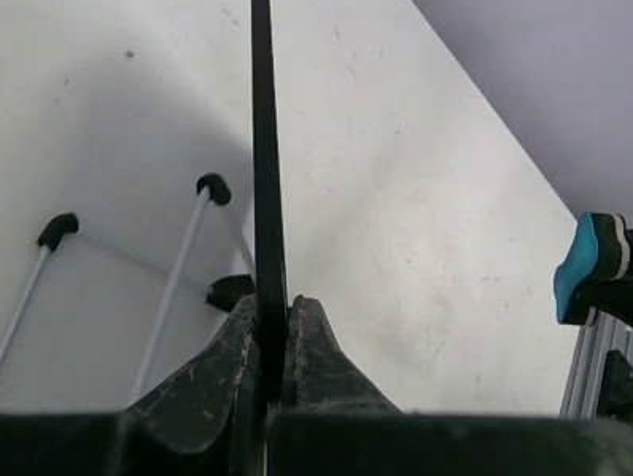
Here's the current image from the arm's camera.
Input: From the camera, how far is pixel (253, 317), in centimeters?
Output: 12.5
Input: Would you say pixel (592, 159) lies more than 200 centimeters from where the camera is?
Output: nope
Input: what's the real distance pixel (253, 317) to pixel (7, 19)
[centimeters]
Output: 32.8
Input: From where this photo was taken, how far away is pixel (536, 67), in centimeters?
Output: 74.4
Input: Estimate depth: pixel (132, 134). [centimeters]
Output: 39.5
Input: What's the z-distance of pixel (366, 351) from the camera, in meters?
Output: 0.461
